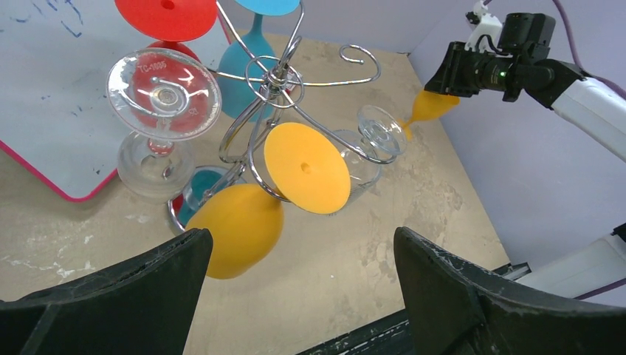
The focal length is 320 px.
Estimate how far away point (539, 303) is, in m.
0.061
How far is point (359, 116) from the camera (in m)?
0.277
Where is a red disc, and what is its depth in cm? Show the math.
Position in the image: (170, 20)
Edges: (127, 21), (214, 21)
Size in the image = 214 - 127 = 87 px
True size ≈ 6.3 cm
Distance from the camera = focal length × true size / size in the image = 320 × 6.3 / 87 = 23.2 cm
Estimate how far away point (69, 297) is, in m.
0.068
